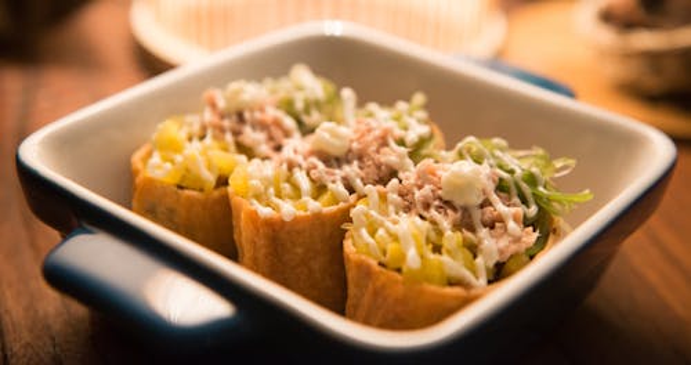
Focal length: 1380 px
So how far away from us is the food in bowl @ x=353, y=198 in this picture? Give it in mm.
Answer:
435 mm
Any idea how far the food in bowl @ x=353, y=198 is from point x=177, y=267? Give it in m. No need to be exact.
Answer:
0.08 m
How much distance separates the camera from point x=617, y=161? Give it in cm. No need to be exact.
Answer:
46 cm
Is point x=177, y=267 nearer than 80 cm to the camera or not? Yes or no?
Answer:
Yes
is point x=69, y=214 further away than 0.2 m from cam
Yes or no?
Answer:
Yes
